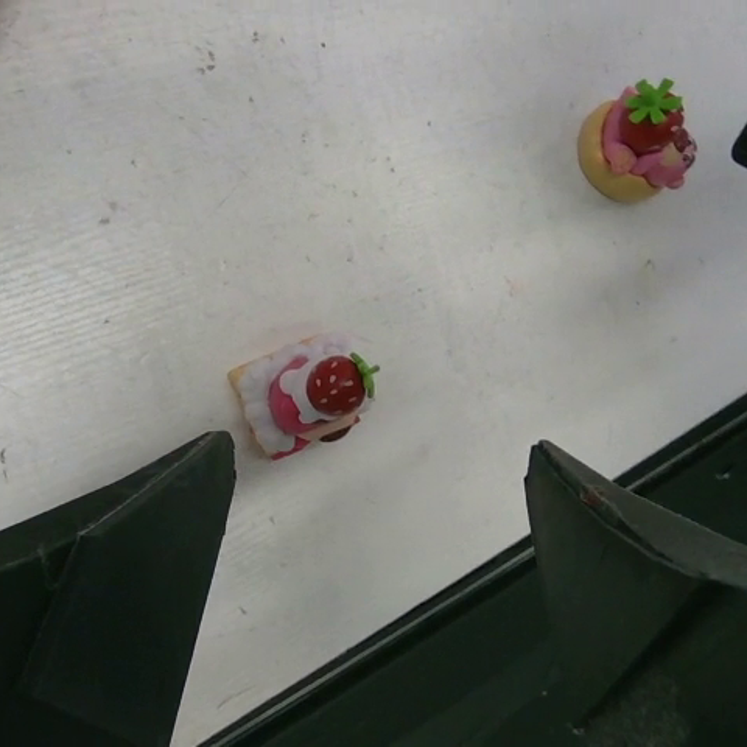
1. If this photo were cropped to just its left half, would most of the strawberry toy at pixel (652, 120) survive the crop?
no
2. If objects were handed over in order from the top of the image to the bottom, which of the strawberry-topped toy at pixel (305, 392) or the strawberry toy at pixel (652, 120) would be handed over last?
the strawberry-topped toy
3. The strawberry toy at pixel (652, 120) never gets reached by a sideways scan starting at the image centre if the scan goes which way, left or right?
left
